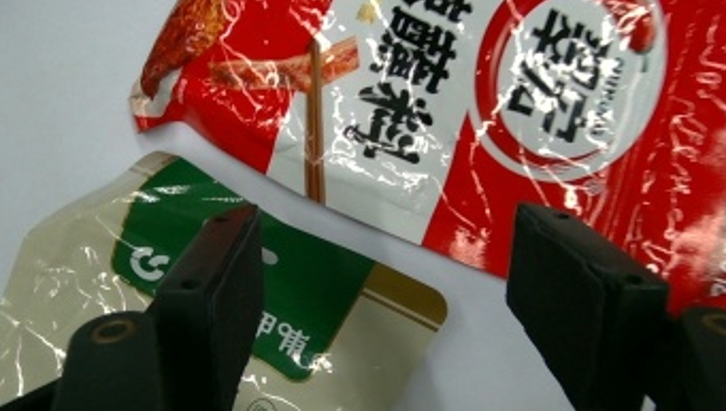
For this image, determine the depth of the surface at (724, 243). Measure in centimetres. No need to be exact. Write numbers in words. fifteen centimetres
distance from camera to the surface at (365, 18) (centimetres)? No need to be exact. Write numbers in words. sixteen centimetres
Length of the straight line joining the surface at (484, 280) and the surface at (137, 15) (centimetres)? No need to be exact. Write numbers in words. sixteen centimetres
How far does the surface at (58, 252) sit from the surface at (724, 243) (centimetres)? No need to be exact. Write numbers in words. twenty-two centimetres
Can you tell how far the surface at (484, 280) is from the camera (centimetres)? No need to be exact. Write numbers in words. sixteen centimetres
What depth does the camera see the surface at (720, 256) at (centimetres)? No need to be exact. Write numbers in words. fifteen centimetres
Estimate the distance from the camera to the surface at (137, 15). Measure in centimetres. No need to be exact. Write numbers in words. seventeen centimetres
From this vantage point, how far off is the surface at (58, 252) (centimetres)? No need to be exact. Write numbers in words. fifteen centimetres
